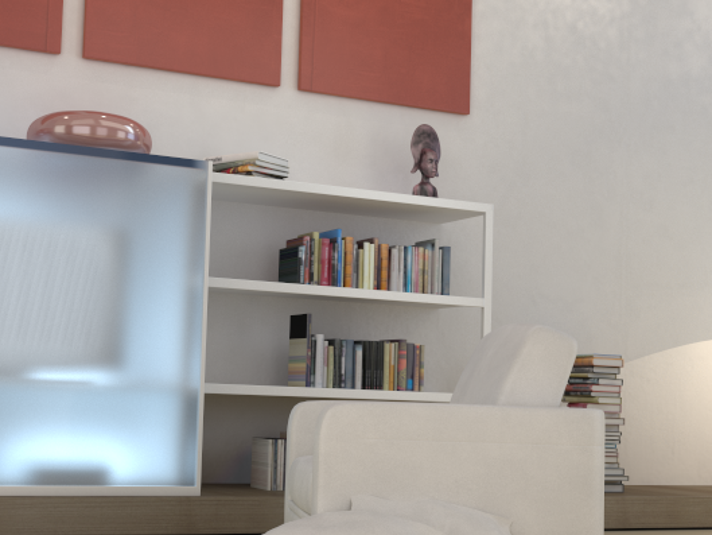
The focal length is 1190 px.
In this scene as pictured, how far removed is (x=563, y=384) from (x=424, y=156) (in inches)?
91.6

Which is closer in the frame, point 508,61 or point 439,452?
point 439,452

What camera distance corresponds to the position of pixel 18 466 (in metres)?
4.49

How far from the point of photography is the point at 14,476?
4476mm

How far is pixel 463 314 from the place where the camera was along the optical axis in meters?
6.37

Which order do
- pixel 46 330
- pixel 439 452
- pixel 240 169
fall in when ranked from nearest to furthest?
pixel 439 452
pixel 46 330
pixel 240 169

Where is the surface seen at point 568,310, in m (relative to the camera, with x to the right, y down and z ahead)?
(1.16, 0.24, 6.71)

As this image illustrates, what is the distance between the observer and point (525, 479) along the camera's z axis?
368cm

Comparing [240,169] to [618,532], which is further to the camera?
[618,532]

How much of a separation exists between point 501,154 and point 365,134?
839mm

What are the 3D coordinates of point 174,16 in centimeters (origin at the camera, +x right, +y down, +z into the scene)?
(-86, -119, 566)

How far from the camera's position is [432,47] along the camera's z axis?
20.9ft

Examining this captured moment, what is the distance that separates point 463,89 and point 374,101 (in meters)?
0.53

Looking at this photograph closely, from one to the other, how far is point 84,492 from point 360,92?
2.58m

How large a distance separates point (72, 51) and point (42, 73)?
18cm

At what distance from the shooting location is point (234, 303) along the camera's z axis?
5734 mm

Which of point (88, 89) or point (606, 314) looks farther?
point (606, 314)

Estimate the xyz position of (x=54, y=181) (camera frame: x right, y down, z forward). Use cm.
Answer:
(-119, -34, 466)

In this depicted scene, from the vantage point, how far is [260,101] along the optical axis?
589cm

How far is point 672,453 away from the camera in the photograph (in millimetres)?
6986

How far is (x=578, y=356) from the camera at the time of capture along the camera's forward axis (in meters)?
6.30

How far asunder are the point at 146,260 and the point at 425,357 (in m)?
1.93

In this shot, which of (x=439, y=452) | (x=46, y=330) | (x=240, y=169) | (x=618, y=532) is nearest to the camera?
(x=439, y=452)
